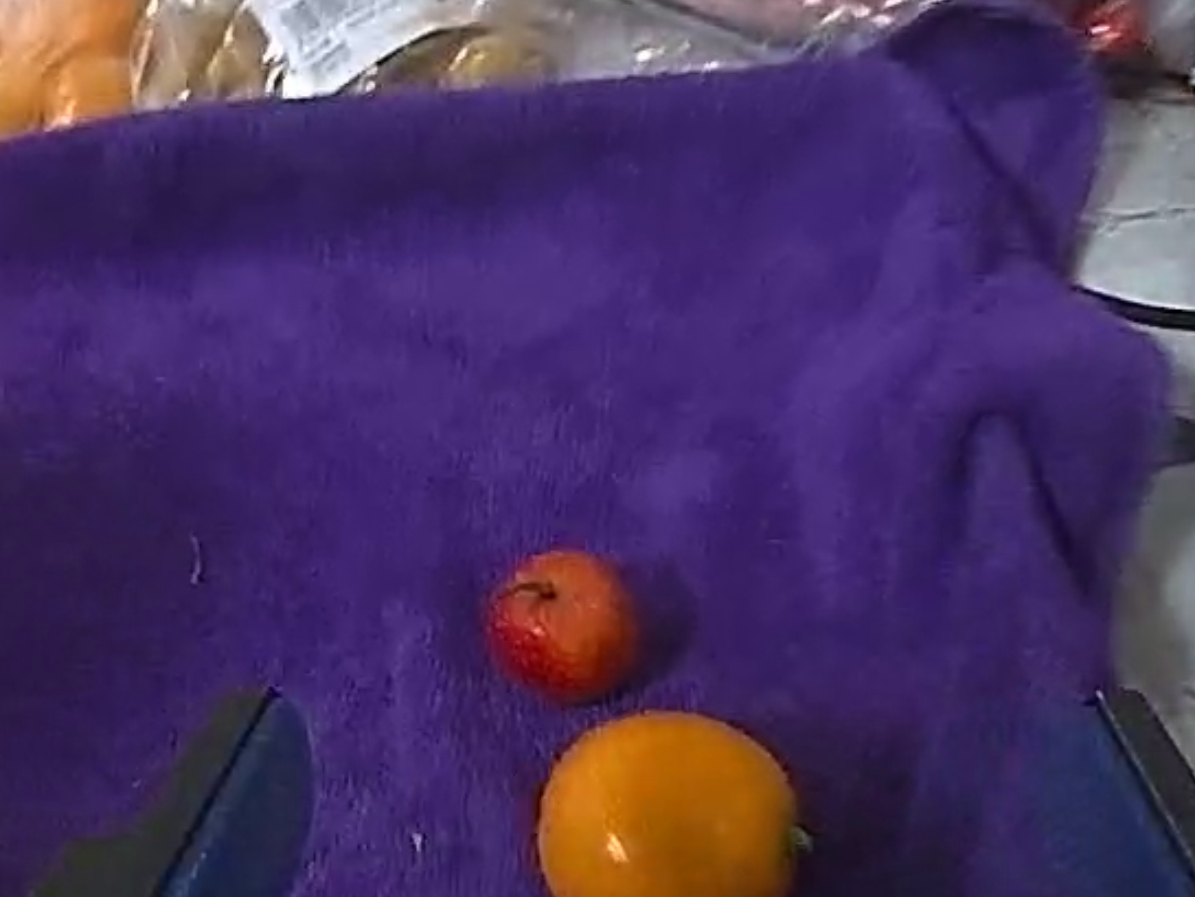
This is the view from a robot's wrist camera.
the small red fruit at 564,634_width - 0.9 in.
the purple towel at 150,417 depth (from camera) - 10.4 in.
